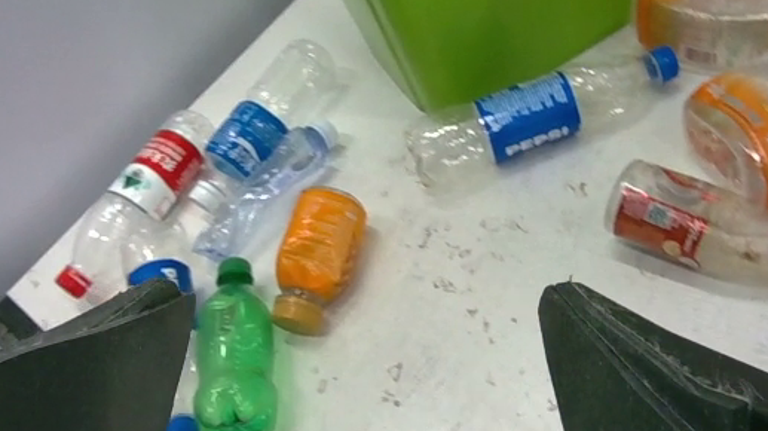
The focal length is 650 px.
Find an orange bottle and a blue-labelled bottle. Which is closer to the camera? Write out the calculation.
Orange bottle: pixel (326, 231), depth ≈ 52.4 cm
Blue-labelled bottle: pixel (285, 97), depth ≈ 68.1 cm
Comparison: 52.4 < 68.1
Closer: orange bottle
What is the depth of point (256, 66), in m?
0.826
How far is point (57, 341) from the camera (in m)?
0.099
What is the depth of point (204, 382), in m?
0.468
